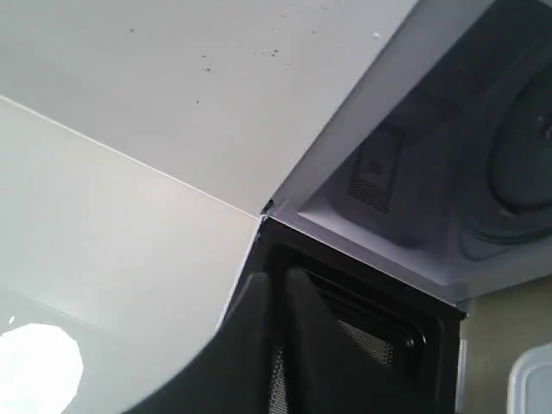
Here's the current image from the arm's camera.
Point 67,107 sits 91.8 cm from the camera.
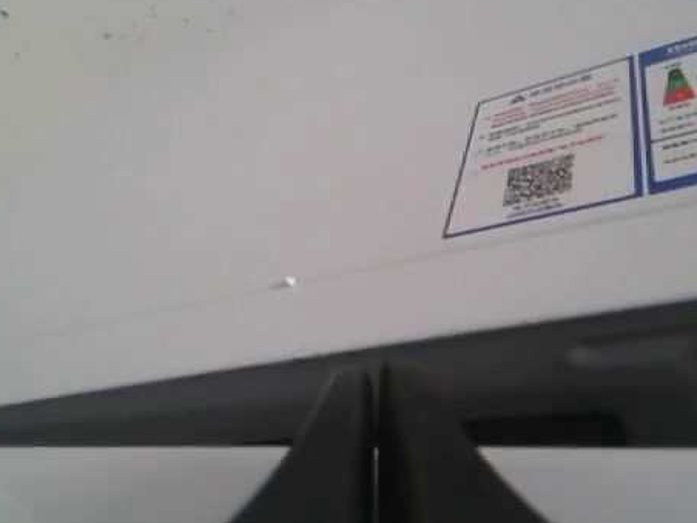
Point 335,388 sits 10.9 cm from the camera.
